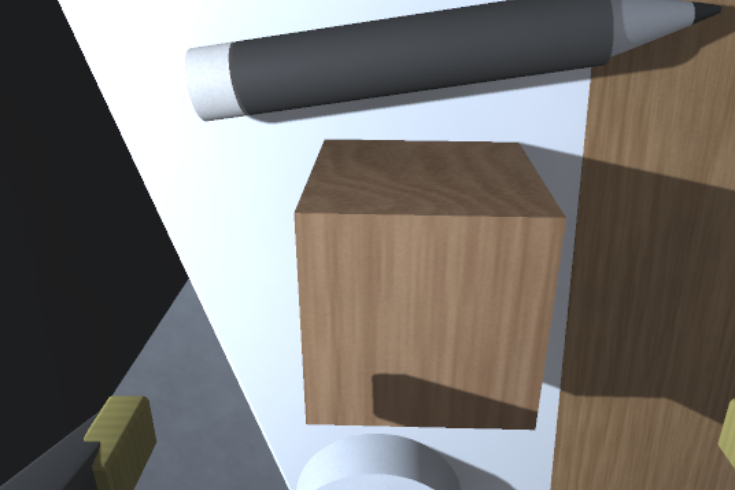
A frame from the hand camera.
**What's the straight-line gap from fingertip to the roll of tape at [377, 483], in centimetres?**
10.7

**What's the straight-line gap from fingertip to the marker, in centimetres?**
8.5

**What's the straight-line gap from fingertip to the cube at [425, 284], in centimetres?**
3.1

**What's the straight-line gap from fingertip to the surface at [620, 70], in centimetres?**
10.9

